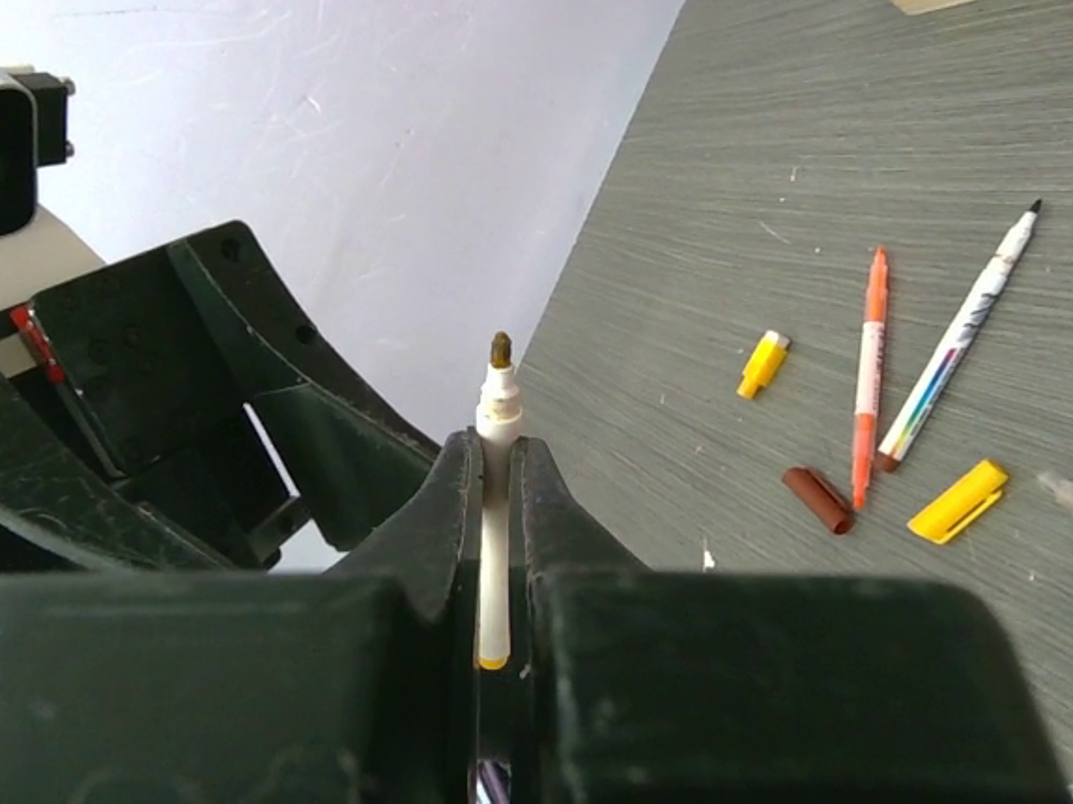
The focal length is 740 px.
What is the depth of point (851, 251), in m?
0.402
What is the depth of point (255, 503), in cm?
21.3
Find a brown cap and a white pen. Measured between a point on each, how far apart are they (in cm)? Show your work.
Brown cap: pixel (817, 500), depth ~ 35.4 cm
White pen: pixel (956, 343), depth ~ 32.3 cm
Gap across the image ~ 9.0 cm
Depth gap = 35.4 - 32.3 = 3.1 cm
Distance = sqrt(gap across the image**2 + depth gap**2) = sqrt(9.0**2 + 3.1**2) = 9.5 cm
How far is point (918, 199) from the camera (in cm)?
37.5
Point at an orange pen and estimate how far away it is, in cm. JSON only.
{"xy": [870, 374], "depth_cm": 35.6}
